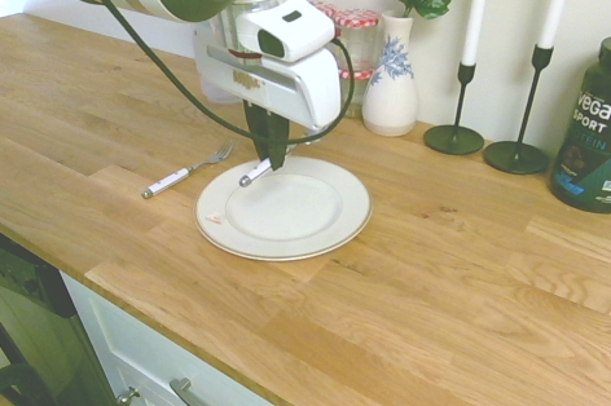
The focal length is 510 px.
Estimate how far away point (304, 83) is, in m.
0.483
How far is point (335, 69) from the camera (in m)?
0.498
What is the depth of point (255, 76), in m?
0.545
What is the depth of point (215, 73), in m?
0.598
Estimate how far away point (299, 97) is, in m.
0.511
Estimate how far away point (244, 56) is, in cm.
51.7
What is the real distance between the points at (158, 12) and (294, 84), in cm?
15.0
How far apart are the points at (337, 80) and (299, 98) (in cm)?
4.1
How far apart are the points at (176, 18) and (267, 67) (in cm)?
13.7
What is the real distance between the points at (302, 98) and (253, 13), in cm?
9.0
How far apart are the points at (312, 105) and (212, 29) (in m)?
0.154
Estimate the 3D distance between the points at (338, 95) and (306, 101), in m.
0.034
